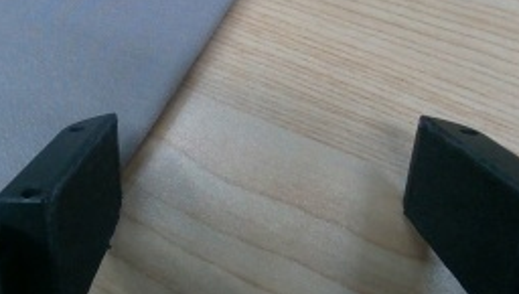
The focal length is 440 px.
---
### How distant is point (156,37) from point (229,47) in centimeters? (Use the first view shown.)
2.2

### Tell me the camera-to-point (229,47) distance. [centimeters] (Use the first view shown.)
12.8

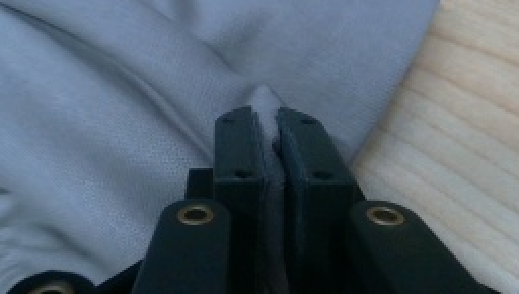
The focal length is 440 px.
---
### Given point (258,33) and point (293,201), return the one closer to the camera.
point (293,201)

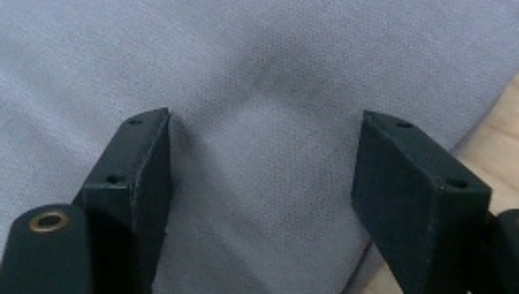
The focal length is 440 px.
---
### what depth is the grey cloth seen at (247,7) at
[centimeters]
11.5

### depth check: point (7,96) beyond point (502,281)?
Yep.

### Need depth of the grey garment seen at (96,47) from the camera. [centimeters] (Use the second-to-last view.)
11.4

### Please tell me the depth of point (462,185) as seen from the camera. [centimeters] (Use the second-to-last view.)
12.3

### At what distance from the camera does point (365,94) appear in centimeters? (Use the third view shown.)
10.5

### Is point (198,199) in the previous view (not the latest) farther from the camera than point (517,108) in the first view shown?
Nope.

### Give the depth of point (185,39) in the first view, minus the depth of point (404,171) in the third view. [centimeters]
4.9

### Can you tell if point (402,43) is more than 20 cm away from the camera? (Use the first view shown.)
Nope.

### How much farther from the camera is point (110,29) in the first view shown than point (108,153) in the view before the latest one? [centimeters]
3.2

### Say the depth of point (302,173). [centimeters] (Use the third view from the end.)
11.2

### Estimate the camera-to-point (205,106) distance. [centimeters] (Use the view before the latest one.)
10.2

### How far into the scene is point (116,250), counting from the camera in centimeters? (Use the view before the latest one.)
8.9

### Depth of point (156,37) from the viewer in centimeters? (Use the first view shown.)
12.8

